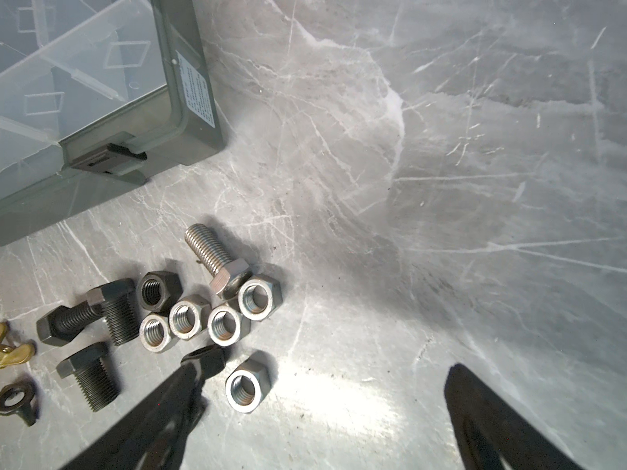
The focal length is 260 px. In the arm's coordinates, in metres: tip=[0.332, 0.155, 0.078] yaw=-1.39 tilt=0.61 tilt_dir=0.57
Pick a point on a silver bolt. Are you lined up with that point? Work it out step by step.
Silver bolt: pixel (215, 257)
Where the gripper would land if it went straight down: (346, 327)
Offset right in the image ≈ -0.078 m
Offset up in the image ≈ 0.040 m
Image right, in the arm's axes = (cos(yaw), sin(yaw)) = (cos(-1.39), sin(-1.39)) = (0.180, -0.984)
Image up, in the arm's axes = (-sin(yaw), cos(yaw)) = (0.984, 0.180)
Move = offset right × image right + offset up × image up = -0.078 × (0.180, -0.984) + 0.040 × (0.984, 0.180) = (0.025, 0.084) m
Target = tip + move = (0.332, 0.155) + (0.025, 0.084) = (0.357, 0.239) m
Length of the move = √(0.025² + 0.084²) = 0.088 m
Lined up (within 0.02 m)? 0.088 ≥ 0.02, so no
